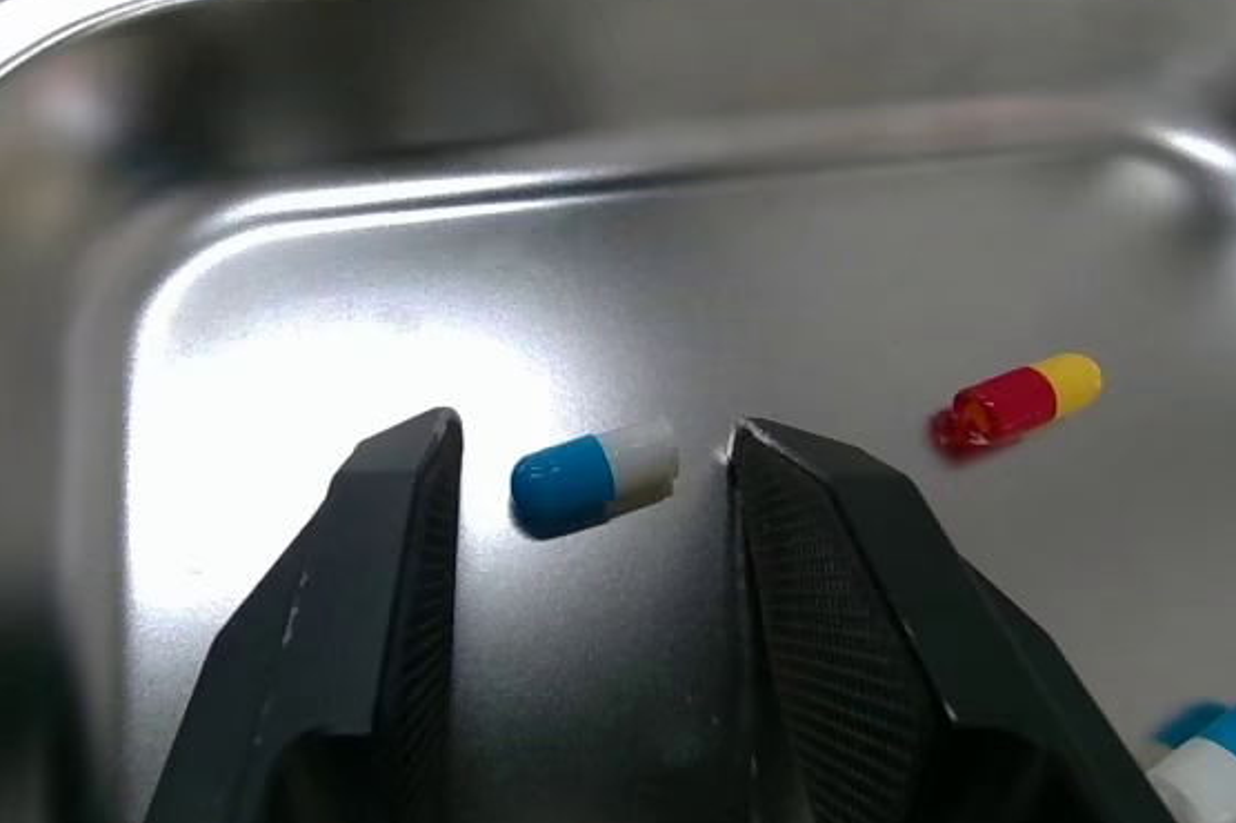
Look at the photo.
How far does the red-yellow capsule at <1023, 397> extend at its longest in metres?
close to 0.024 m

Between the red-yellow capsule at <1023, 397> and the blue-white capsule at <592, 472>, what's the distance in metres?
0.055 m or so.

